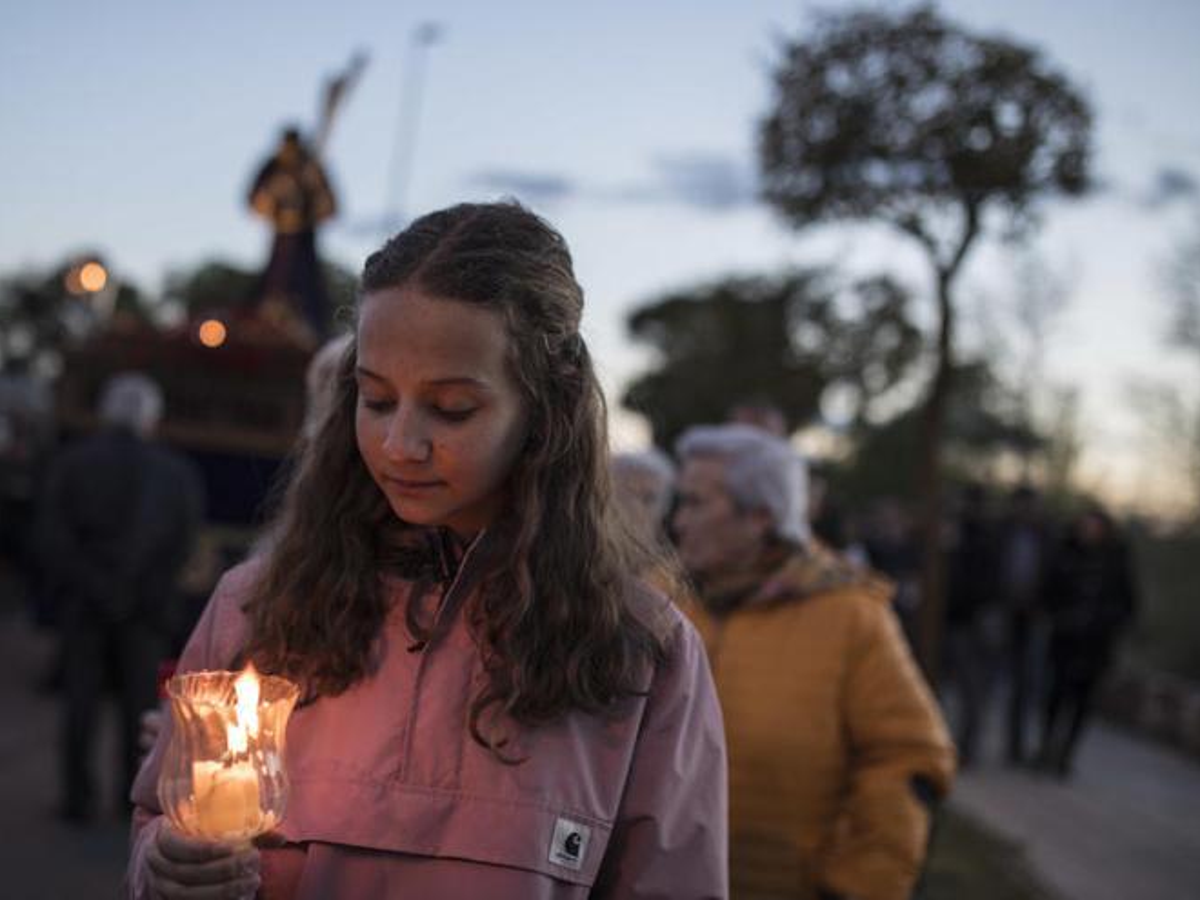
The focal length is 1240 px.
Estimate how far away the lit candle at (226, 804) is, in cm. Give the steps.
Edge pixels: (226, 763), (226, 839)
Actual size: about 9.1 cm
Size in the image = 839 - 763 = 76 px
Distance = focal length * actual size / size in the image = 1240 * 9.1 / 76 = 148.5 cm
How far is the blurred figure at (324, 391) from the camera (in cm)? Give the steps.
Edge pixels: (339, 334), (305, 436)
Actual size: about 27.9 cm
Size in the image = sqrt((339 - 305)^2 + (436 - 334)^2) = 108 px
Distance = focal length * actual size / size in the image = 1240 * 27.9 / 108 = 320.3 cm
